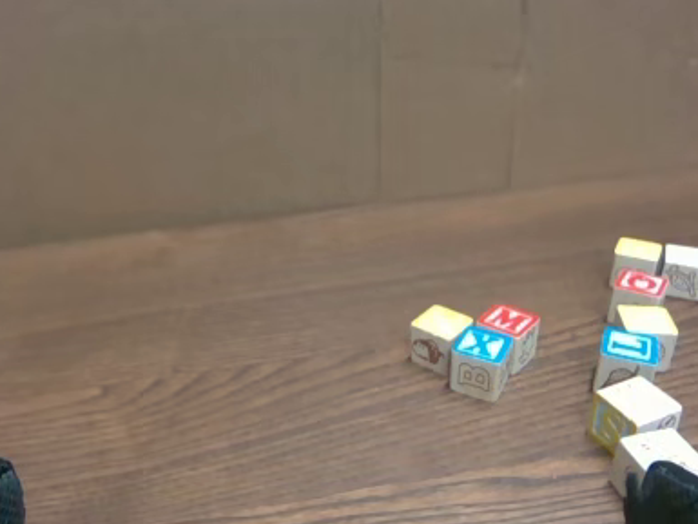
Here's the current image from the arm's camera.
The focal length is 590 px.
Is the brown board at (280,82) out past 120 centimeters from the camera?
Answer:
no
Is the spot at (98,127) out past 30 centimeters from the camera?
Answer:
yes
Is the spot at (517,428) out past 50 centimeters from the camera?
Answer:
no
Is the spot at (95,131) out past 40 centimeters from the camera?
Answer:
yes
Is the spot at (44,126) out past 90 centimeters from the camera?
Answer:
no
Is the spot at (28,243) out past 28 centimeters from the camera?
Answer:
yes
